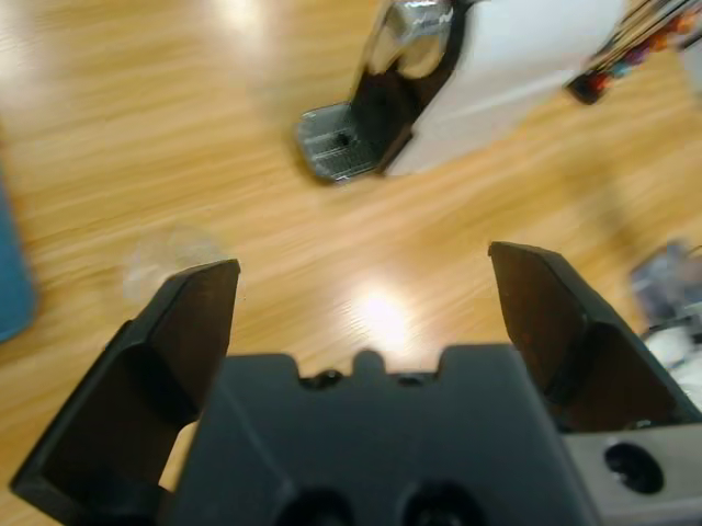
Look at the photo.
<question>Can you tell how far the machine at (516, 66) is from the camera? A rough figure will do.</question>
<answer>27 centimeters.</answer>
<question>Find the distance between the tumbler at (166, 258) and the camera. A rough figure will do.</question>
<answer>32 centimeters.</answer>
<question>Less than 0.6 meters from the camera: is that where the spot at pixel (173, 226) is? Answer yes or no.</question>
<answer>Yes.</answer>
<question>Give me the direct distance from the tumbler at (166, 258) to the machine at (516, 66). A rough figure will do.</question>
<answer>36 centimeters.</answer>
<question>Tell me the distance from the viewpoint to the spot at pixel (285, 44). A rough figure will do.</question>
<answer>39 centimeters.</answer>
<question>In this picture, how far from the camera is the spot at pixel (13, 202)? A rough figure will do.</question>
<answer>29 centimeters.</answer>
